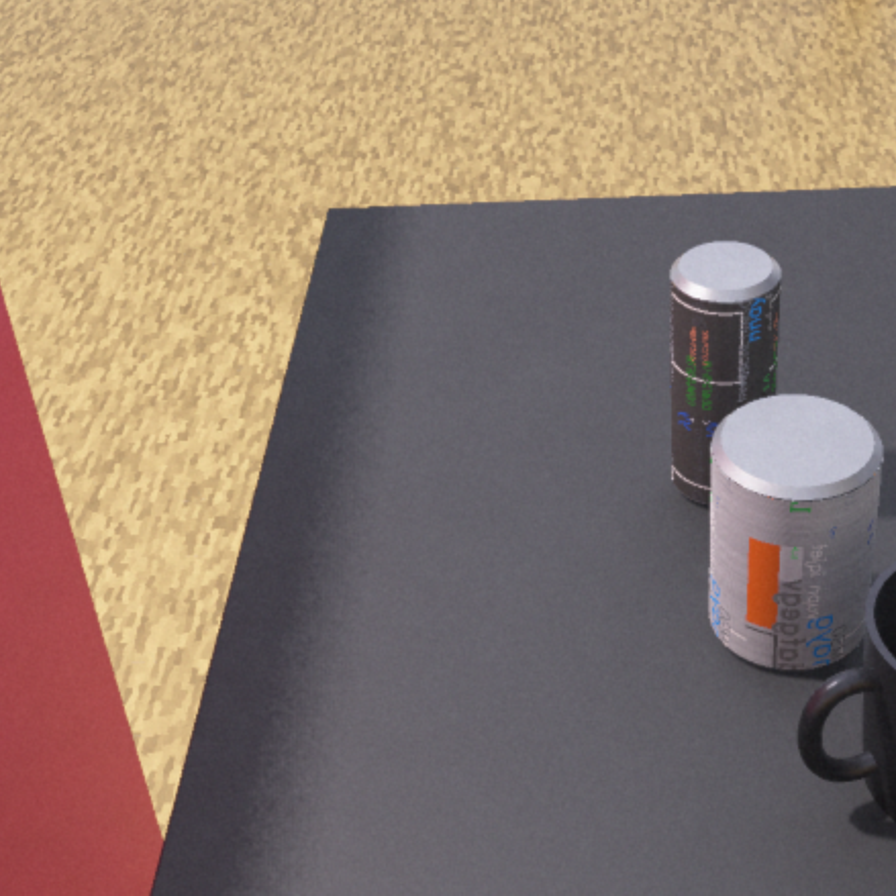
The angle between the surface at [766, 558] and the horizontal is 90 degrees.
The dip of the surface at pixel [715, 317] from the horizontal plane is 90 degrees.
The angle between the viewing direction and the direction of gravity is 52 degrees.
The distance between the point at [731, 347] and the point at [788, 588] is 12.8 cm.
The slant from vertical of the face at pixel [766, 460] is 90 degrees.
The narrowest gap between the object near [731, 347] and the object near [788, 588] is 4.6 cm.
